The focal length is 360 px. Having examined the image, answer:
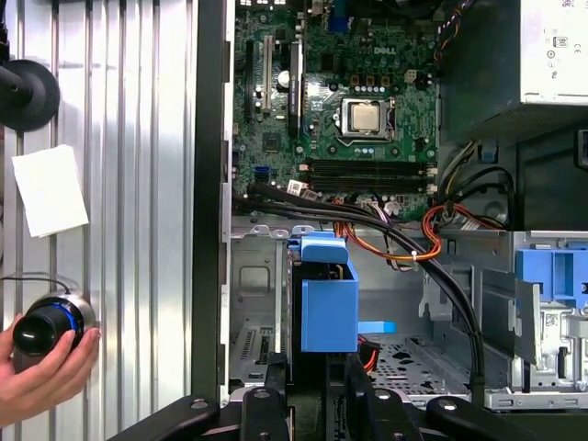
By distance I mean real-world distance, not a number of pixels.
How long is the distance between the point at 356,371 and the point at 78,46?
1.617ft

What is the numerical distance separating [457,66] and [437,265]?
0.742 ft

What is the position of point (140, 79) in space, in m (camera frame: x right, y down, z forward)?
(-0.186, -0.175, 0.434)

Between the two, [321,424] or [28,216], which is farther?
[28,216]

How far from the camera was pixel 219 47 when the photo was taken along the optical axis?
0.875 feet

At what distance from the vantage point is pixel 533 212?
41.5 centimetres

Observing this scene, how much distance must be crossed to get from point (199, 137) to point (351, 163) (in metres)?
0.21

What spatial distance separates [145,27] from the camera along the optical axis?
0.43m

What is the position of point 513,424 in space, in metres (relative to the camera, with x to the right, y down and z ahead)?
(0.056, 0.051, 0.092)

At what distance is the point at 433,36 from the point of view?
43.1 cm

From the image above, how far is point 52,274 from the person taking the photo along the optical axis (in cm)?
43.0

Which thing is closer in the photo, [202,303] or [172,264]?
[202,303]

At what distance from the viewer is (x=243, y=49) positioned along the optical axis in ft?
1.38

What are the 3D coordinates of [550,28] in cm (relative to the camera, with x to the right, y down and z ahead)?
(20.9, -16.0, 29.4)

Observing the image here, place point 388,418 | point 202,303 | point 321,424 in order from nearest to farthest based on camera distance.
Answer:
point 388,418, point 321,424, point 202,303

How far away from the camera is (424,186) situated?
0.42 meters

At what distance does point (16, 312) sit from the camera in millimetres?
421

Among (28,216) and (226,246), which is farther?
(28,216)

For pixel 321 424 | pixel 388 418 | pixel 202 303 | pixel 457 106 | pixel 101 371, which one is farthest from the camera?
pixel 101 371

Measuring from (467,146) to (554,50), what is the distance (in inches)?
5.44

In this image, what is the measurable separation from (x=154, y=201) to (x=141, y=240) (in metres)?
0.05

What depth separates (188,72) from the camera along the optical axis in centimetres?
43.5

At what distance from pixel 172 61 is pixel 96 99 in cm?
10.2
